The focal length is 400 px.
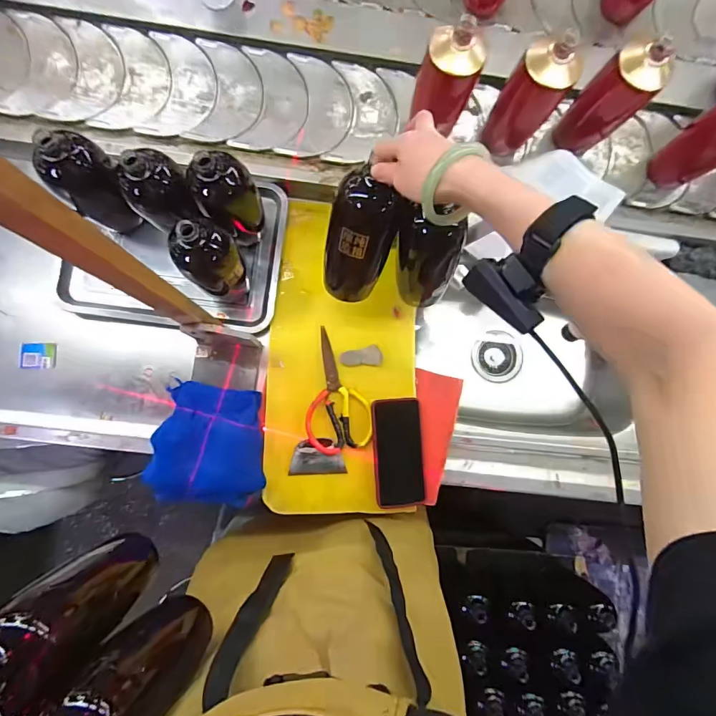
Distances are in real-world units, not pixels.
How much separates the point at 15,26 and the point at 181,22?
11.05 inches

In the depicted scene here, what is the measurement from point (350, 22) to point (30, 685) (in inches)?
37.44

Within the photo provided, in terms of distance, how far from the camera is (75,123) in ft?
2.181

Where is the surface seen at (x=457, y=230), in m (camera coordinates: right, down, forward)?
(0.122, -0.157, 0.494)

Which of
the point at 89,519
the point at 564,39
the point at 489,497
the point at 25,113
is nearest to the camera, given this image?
the point at 564,39

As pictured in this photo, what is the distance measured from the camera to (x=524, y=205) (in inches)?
12.08

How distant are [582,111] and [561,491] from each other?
605 mm

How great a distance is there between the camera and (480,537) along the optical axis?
1.471m

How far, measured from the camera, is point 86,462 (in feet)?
3.094

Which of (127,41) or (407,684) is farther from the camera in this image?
(127,41)

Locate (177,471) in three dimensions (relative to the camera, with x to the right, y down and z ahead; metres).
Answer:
(-0.268, 0.168, 0.598)

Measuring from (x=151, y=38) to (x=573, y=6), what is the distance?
0.740 metres

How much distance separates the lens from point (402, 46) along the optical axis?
2.311 feet

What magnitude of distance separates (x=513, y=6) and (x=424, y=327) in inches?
23.86

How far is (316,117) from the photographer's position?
0.689 metres

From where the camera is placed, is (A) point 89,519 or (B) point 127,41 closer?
(B) point 127,41

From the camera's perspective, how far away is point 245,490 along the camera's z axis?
24.42 inches

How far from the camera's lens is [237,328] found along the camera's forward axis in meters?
0.628

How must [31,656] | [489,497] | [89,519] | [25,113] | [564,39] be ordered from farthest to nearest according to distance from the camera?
1. [489,497]
2. [89,519]
3. [25,113]
4. [564,39]
5. [31,656]

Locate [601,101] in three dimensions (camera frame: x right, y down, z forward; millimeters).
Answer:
(358, -378, 595)

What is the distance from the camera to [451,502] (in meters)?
1.512

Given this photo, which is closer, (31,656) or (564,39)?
(31,656)

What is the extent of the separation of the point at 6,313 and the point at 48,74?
406mm
